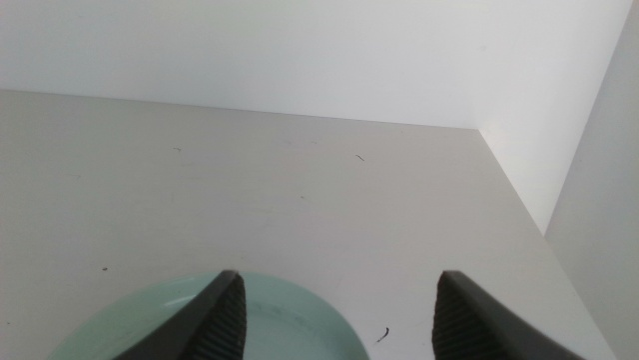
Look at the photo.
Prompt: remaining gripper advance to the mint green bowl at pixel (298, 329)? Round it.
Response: Along the tool axis, the mint green bowl sits beyond the tool tip by 0.15 m.

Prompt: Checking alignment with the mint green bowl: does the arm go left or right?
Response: Relative to the end effector, the mint green bowl falls on the left.

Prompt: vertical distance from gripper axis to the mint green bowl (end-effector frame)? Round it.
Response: In the end effector frame, the vertical misalignment between the approach axis and the mint green bowl is 0.13 m down.

